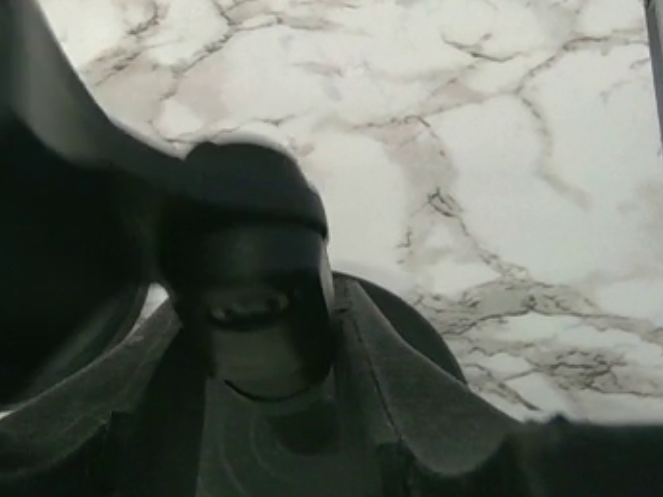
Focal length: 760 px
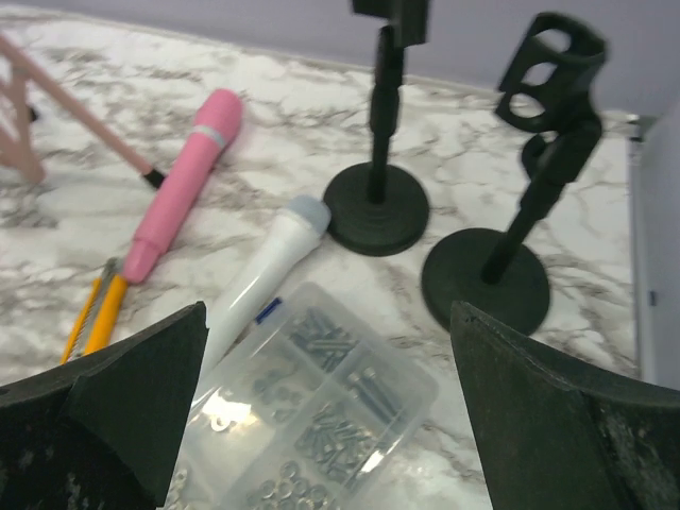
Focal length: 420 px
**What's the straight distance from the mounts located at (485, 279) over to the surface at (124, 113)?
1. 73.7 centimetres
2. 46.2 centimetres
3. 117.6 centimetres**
2.

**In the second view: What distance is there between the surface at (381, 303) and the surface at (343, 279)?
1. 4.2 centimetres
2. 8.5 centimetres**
1.

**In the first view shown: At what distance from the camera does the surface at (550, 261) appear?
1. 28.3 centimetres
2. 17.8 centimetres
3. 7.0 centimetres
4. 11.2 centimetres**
1.

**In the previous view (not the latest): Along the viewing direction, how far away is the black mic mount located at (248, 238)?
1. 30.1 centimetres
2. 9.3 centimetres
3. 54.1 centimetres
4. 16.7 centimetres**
2.

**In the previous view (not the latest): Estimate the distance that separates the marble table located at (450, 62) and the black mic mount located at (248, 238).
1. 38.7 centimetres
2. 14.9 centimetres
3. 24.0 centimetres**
3.

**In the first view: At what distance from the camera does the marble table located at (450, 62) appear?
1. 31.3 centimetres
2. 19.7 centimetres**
1.

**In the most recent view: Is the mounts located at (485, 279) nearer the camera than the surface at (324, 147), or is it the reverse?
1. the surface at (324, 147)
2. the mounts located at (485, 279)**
2.

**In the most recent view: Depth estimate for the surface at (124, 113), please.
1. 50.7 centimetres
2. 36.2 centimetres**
1.

